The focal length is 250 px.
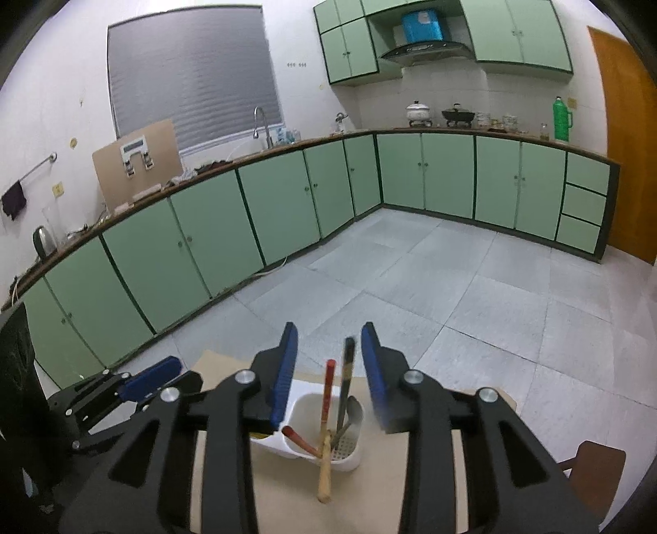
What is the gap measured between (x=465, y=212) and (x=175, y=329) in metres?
2.285

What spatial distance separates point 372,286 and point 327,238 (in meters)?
0.749

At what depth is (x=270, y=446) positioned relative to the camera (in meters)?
0.191

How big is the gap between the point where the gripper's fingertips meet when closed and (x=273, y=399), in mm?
61

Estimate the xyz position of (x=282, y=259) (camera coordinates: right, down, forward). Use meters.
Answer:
(-0.336, -0.067, 1.774)

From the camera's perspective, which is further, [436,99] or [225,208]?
[436,99]

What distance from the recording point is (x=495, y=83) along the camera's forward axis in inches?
52.83

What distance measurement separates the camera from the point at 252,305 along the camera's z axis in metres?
1.423

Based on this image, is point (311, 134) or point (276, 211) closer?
point (276, 211)

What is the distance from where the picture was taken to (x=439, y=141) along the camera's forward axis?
5.430ft

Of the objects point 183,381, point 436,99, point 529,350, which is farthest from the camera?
point 436,99

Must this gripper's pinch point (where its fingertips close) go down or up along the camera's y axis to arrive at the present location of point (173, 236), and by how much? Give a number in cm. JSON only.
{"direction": "up", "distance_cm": 21.5}

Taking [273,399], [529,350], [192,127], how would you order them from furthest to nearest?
[192,127]
[529,350]
[273,399]

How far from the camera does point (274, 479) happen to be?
24.3cm

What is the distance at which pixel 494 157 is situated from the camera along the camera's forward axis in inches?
54.97

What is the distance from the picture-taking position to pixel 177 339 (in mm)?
1250

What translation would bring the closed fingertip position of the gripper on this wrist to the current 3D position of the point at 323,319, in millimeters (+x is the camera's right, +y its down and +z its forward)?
(-30, 215, 1109)

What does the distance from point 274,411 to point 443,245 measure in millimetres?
1775

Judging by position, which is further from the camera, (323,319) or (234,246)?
(234,246)

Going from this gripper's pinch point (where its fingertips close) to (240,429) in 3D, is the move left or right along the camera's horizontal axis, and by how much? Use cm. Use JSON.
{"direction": "left", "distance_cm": 2.5}

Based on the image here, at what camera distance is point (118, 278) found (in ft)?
3.254

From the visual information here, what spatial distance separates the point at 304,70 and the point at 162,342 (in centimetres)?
258.3

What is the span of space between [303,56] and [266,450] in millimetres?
2818

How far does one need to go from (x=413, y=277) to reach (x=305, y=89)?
2.011m

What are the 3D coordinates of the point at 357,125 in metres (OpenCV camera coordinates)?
(0.327, -1.653, 2.563)

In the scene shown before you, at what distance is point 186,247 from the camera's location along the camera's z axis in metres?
1.249

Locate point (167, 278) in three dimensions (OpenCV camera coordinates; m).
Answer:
(-0.911, 0.051, 1.209)
